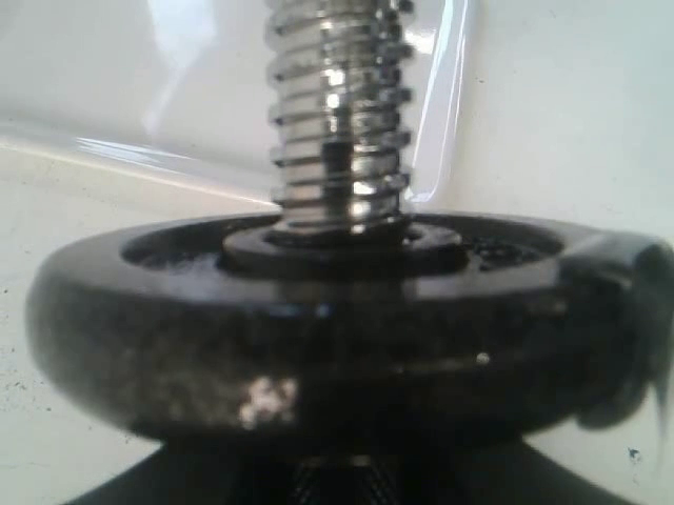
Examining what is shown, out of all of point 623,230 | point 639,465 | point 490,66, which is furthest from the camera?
point 490,66

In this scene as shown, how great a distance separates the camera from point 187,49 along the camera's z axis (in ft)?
0.95

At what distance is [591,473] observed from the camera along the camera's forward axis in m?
0.20

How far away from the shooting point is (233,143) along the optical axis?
10.34 inches

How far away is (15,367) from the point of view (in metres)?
0.21

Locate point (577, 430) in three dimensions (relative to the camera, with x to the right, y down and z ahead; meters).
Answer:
(0.096, 0.080, 0.208)

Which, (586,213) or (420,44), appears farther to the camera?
(420,44)

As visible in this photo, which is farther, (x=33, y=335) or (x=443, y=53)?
(x=443, y=53)

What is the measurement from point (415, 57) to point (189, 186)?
5.63 inches

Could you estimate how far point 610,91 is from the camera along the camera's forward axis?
0.28 metres

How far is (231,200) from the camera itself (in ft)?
0.81

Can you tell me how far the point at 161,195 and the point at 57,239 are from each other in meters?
0.05

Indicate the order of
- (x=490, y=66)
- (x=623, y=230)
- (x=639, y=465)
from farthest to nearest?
(x=490, y=66), (x=623, y=230), (x=639, y=465)

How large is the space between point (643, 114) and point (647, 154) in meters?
0.03

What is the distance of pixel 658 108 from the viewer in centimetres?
27.5

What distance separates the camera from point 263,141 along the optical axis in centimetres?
26.3

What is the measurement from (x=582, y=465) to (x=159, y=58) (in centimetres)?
28.0

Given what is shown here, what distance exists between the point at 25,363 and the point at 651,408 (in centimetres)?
25.5

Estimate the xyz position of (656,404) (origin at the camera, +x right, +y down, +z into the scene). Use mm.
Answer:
(131, 72, 214)

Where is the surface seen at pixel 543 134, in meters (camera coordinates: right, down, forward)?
(0.107, -0.049, 0.268)

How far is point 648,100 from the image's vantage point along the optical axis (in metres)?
0.28

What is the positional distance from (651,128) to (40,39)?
0.33m
